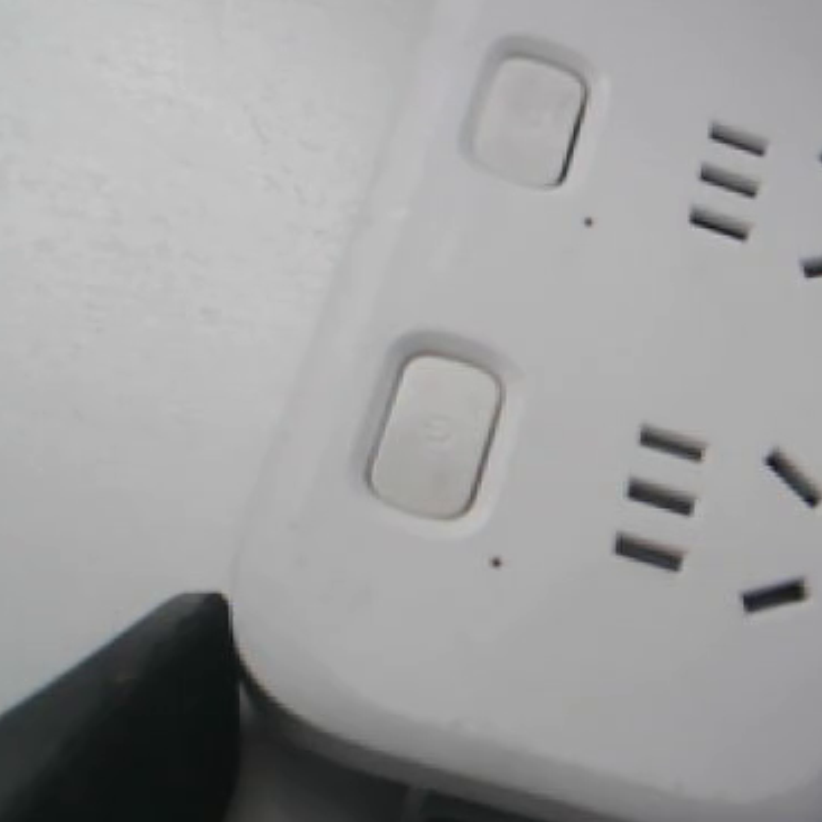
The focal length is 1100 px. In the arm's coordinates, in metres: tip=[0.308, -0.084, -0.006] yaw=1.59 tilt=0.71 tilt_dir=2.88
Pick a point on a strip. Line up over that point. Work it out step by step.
Strip: pixel (585, 639)
Going straight down, the gripper lands at: (573, 725)
Error right in the image ≈ -0.005 m
Error up in the image ≈ 0.006 m
Image right, in the arm's axes = (cos(yaw), sin(yaw)) = (cos(1.59), sin(1.59)) = (-0.019, 1.000)
Image up, in the arm's axes = (-sin(yaw), cos(yaw)) = (-1.000, -0.019)
Move = error right · image right + error up · image up = -0.005 · (-0.019, 1.000) + 0.006 · (-1.000, -0.019) = (-0.006, -0.005) m
New position = tip + move = (0.308, -0.084) + (-0.006, -0.005) = (0.302, -0.089) m
Distance to move = √((-0.006)² + (-0.005)²) = 0.008 m
Lined up already (within 0.02 m)? 0.008 < 0.02, so yes
